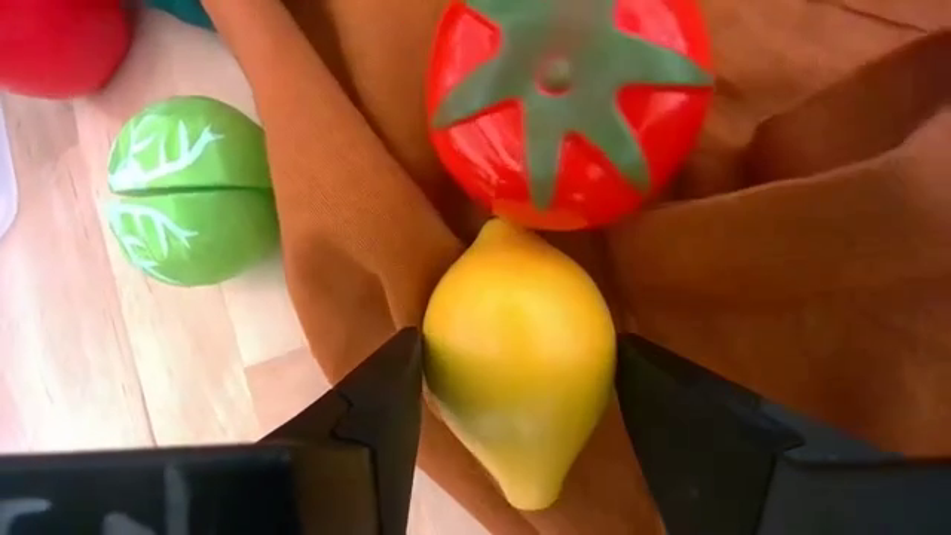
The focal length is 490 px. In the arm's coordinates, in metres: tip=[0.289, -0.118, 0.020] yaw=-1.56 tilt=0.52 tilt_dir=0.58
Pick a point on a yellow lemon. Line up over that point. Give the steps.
Yellow lemon: at (519, 349)
Going straight down, the gripper lands at: (519, 352)
Offset right in the image ≈ 0.004 m
Offset up in the image ≈ 0.003 m
Image right, in the arm's axes = (cos(yaw), sin(yaw)) = (cos(-1.56), sin(-1.56)) = (0.011, -1.000)
Image up, in the arm's axes = (-sin(yaw), cos(yaw)) = (1.000, 0.011)
Move = offset right × image right + offset up × image up = 0.004 × (0.011, -1.000) + 0.003 × (1.000, 0.011) = (0.003, -0.004) m
New position = tip + move = (0.289, -0.118) + (0.003, -0.004) = (0.292, -0.122) m
Distance to move = √(0.003² + (-0.004)²) = 0.005 m
Lined up already (within 0.02 m)? 0.005 < 0.02, so yes
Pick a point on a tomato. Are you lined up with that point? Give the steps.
Tomato: at (565, 103)
Going straight down, the gripper lands at: (519, 352)
Offset right in the image ≈ 0.013 m
Offset up in the image ≈ 0.043 m
Image right, in the arm's axes = (cos(yaw), sin(yaw)) = (cos(-1.56), sin(-1.56)) = (0.011, -1.000)
Image up, in the arm's axes = (-sin(yaw), cos(yaw)) = (1.000, 0.011)
Move = offset right × image right + offset up × image up = 0.013 × (0.011, -1.000) + 0.043 × (1.000, 0.011) = (0.043, -0.013) m
New position = tip + move = (0.289, -0.118) + (0.043, -0.013) = (0.332, -0.131) m
Distance to move = √(0.043² + (-0.013)²) = 0.045 m
Lined up (within 0.02 m)? 0.045 ≥ 0.02, so no
